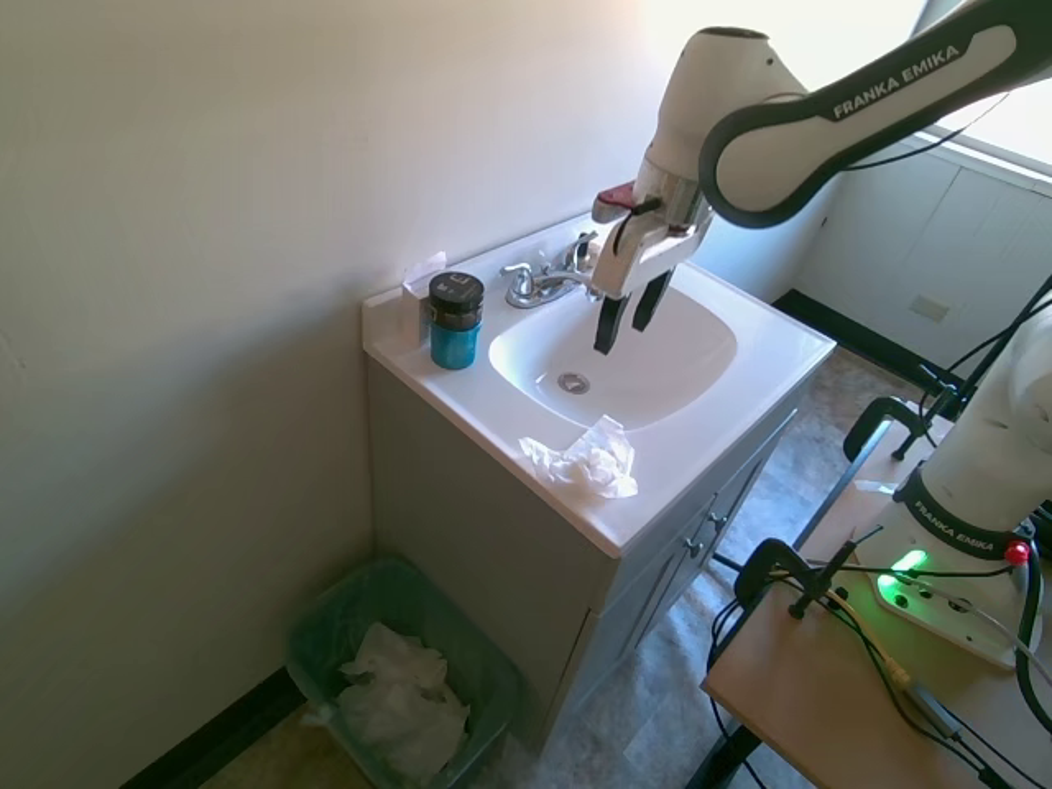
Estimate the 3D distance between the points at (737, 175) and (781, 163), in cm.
3.4
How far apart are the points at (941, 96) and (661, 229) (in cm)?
26.5
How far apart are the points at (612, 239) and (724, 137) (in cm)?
15.3
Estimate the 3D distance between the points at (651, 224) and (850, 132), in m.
0.208
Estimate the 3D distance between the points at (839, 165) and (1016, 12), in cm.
13.5
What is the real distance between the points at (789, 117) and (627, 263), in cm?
20.0
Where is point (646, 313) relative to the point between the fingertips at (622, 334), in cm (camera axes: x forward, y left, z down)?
1.2, -3.3, -2.8
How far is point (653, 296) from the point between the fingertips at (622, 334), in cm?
6.0
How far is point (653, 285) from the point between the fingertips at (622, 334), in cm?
7.1
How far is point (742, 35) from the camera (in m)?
0.580
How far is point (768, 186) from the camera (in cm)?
52.9
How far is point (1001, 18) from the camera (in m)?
0.439
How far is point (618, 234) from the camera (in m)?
0.643
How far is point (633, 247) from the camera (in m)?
0.650
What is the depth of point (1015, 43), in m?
0.442
